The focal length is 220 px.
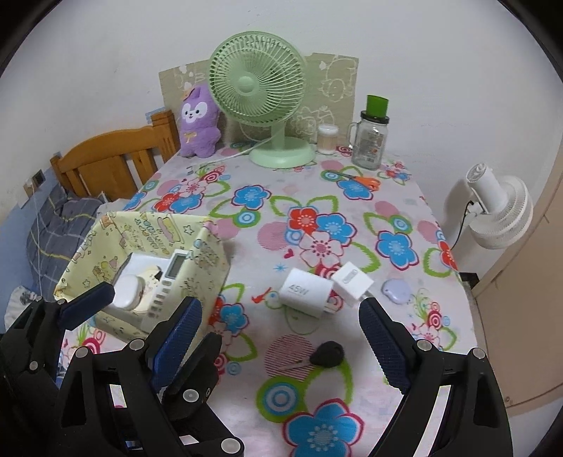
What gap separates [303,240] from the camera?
33.9cm

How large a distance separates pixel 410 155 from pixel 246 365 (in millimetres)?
716

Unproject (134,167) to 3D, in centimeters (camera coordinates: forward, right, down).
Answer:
(72.0, -60.3, -30.7)

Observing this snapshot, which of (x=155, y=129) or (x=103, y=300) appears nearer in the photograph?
(x=103, y=300)

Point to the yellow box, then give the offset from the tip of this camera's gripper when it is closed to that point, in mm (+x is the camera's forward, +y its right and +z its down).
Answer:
(208, 259), offset (100, -80, -16)

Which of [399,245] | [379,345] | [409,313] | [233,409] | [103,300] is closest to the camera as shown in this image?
[379,345]

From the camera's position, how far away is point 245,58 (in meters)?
0.28

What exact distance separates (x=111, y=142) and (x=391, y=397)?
1059 mm

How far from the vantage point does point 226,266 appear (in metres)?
0.29

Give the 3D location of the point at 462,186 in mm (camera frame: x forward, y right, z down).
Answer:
(590, 702, -208)

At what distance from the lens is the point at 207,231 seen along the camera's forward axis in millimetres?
226

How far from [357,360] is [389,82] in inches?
25.54

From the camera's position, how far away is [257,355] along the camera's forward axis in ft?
0.73

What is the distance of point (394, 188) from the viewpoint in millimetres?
438

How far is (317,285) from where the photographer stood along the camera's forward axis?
0.25m

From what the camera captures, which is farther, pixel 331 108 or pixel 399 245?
pixel 331 108

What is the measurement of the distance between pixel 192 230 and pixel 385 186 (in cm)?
41.5

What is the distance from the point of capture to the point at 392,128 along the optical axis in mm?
521
